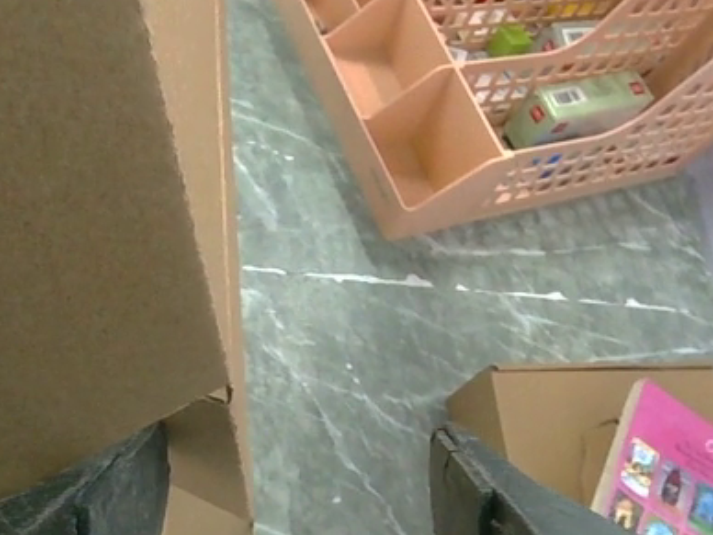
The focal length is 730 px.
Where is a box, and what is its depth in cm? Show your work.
Location: (583, 107)
Opposite edges: (509, 122), (651, 94)
Size in pixels = √((651 − 509)² + (122 − 94)²) = 145 px
Real size ≈ 12.6 cm
Depth = focal length × real size ÷ size in pixels = 730 × 12.6 ÷ 145 = 63.4 cm
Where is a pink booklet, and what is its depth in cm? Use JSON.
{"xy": [682, 484], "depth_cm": 41.6}
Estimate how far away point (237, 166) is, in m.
0.539
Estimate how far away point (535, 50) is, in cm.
61.7
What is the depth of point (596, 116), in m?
0.590
